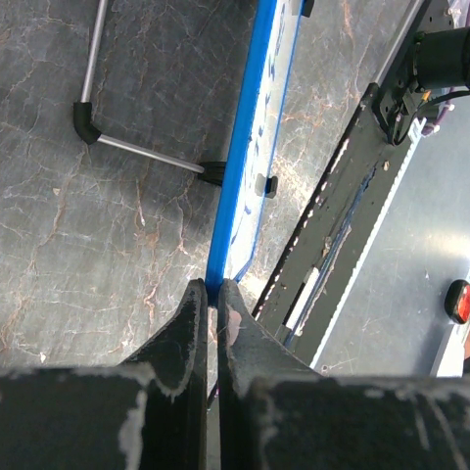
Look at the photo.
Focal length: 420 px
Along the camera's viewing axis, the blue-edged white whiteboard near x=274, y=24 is 135 mm out.
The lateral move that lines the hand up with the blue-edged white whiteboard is 20 mm to the right.
